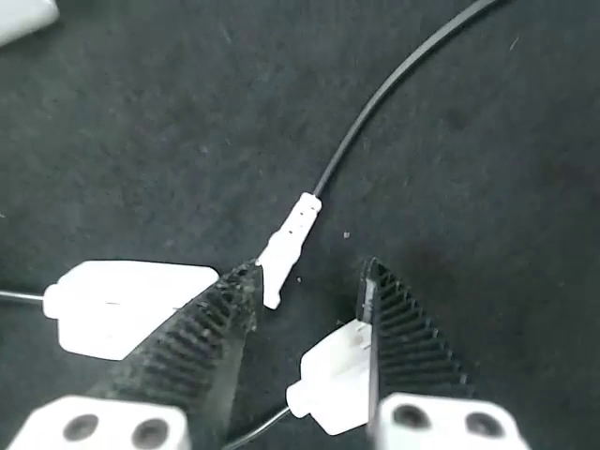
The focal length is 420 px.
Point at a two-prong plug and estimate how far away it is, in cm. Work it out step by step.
Position in the image: (289, 246)
Opposite edges: (268, 241), (299, 255)
Apparent size = sqrt((299 - 268)^2 + (255 - 241)^2) = 34 px
Real size ≈ 1.3 cm
Distance = focal length * real size / apparent size = 420 * 1.3 / 34 = 16.1 cm
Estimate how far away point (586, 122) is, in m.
0.151
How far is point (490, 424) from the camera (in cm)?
7.6
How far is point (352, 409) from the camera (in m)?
0.143
